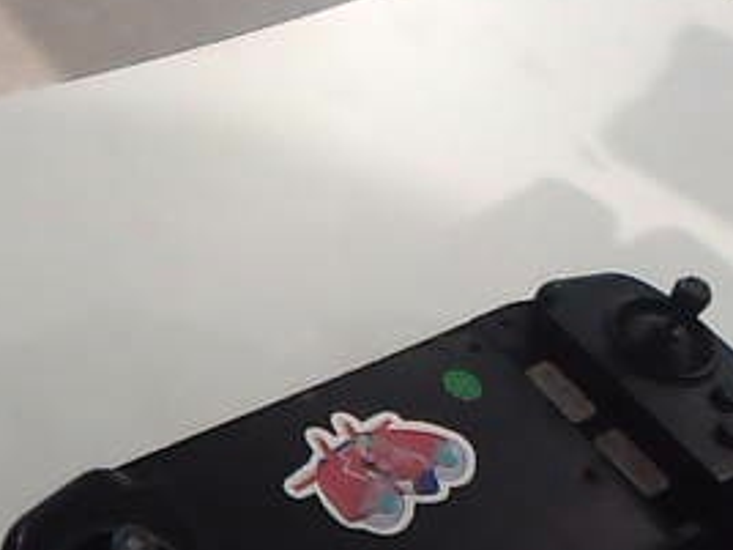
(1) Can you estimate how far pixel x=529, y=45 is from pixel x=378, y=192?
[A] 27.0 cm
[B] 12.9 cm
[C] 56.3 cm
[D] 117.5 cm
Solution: B
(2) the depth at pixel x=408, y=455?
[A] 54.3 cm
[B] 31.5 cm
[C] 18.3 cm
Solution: B
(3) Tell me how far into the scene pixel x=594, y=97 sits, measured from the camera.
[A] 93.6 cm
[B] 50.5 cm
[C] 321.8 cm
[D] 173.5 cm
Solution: B
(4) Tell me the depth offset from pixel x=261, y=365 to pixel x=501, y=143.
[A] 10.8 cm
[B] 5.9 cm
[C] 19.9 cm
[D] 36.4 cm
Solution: A
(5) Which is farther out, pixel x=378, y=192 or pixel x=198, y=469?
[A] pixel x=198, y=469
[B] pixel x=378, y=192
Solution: B
